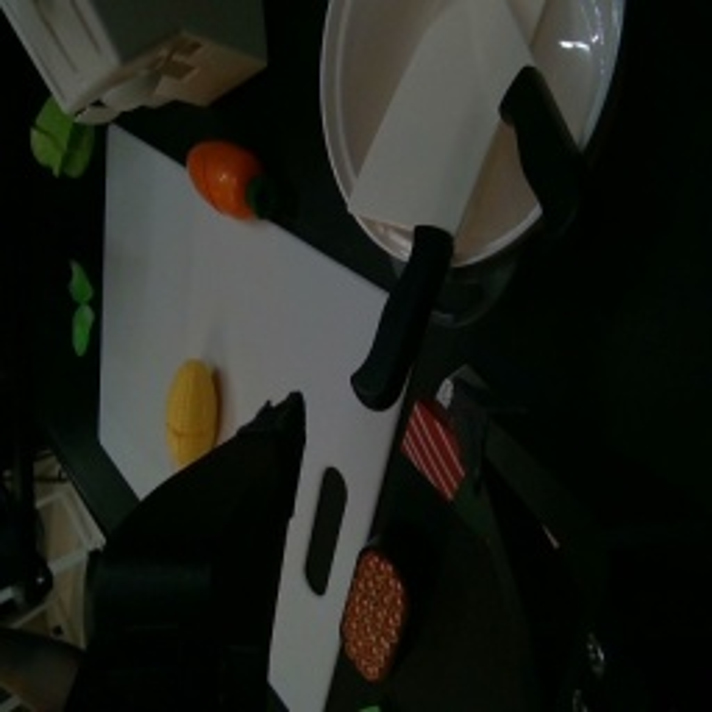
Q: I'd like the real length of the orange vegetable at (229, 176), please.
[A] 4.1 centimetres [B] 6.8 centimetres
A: B
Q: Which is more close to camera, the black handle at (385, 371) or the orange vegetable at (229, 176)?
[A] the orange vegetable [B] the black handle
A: B
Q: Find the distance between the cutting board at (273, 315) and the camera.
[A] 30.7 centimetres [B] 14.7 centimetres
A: A
